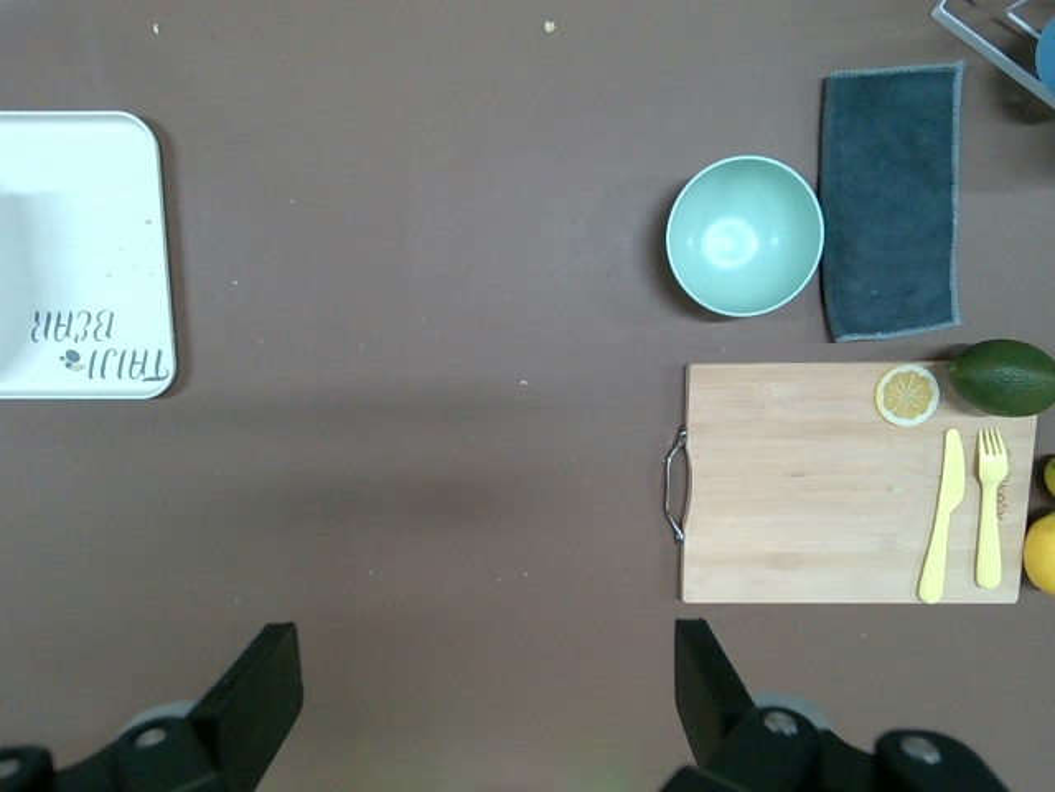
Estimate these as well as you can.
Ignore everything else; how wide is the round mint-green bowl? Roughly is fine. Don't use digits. Five inches.
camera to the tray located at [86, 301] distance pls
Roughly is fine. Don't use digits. Twenty-four inches.
